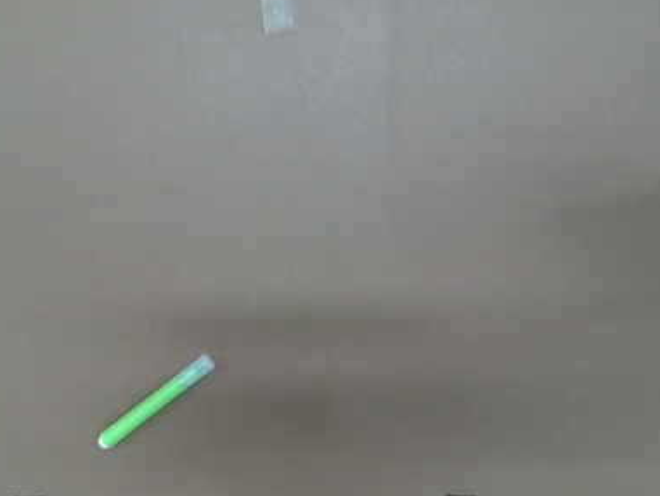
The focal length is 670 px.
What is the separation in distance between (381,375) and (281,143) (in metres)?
0.223

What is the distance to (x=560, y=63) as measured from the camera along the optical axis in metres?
0.558

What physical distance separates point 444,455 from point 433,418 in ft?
0.119

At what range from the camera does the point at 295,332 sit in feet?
1.957

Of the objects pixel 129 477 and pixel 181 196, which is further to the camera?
pixel 129 477

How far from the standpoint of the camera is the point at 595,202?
575mm

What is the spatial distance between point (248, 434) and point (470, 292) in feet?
0.780

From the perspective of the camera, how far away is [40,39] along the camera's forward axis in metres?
0.559

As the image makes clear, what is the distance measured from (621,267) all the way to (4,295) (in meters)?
0.545

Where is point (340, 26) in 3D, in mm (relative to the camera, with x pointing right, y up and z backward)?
(8, 181, -555)

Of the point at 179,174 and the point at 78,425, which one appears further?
the point at 78,425

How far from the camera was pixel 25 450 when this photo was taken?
618 millimetres

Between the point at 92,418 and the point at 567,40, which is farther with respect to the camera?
the point at 92,418

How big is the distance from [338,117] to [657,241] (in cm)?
28.8

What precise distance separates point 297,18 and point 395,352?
0.298 metres

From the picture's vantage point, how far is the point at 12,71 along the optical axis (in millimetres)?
563

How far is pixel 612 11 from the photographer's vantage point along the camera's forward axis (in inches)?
21.69

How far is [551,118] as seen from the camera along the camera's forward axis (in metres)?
0.565

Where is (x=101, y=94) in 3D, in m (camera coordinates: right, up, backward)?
(-0.196, 0.132, -0.566)

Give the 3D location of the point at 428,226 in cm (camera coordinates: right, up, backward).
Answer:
(8.3, 1.8, -58.0)

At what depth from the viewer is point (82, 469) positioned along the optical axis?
0.620 metres
